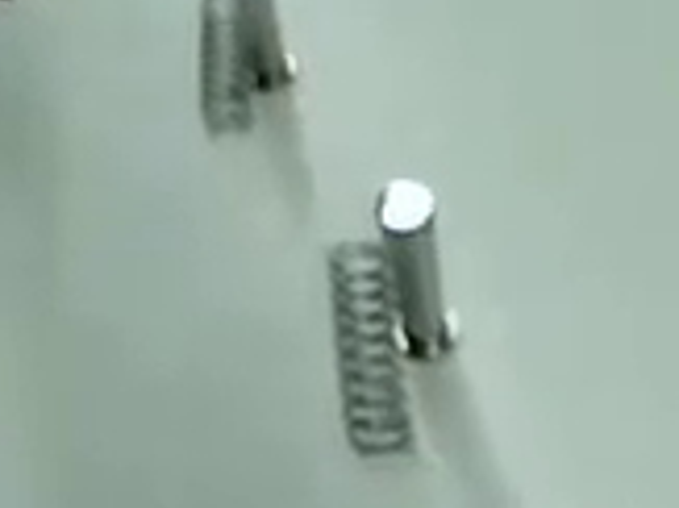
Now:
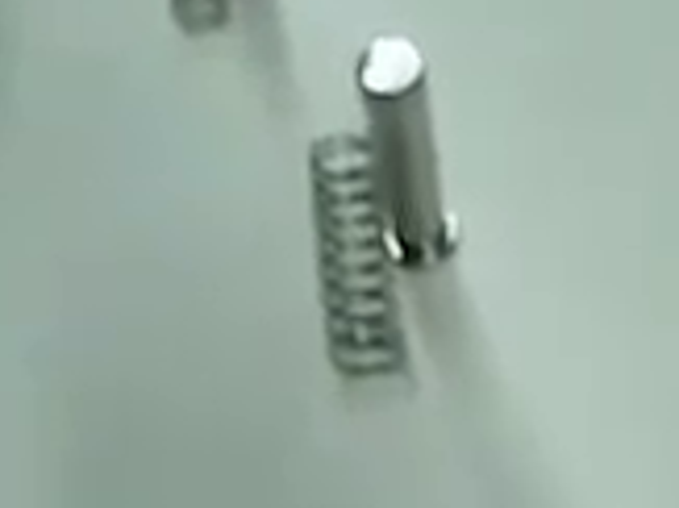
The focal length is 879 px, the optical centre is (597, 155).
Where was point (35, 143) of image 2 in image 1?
[73, 226]
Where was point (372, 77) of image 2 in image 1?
[389, 215]
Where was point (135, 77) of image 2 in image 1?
[165, 168]
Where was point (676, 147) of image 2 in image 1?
[655, 253]
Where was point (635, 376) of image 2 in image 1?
[612, 459]
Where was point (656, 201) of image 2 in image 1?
[635, 303]
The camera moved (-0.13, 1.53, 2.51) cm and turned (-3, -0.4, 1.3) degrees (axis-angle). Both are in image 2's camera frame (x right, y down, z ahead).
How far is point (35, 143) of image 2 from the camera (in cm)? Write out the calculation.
In image 1: (73, 226)
Lens distortion: too large to triangulate
Depth by eye ≈ 19.6 cm
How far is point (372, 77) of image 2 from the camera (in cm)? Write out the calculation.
In image 1: (389, 215)
Lens distortion: small
Without the rotation = (389, 215) rotated by (3, 0.4, -1.3) degrees = (397, 173)
Disparity in y = 173 - 77 = 96 px
Pixels from centre = 173 - 155 = 18 px
Depth = (focal length × move down - pixels from centre × move ahead) / disparity = (879 × 1.53 - 18 × 2.51) / 96 = (1344.87 - 45.18) / 96 = 1299.69 / 96 = 13.5 cm
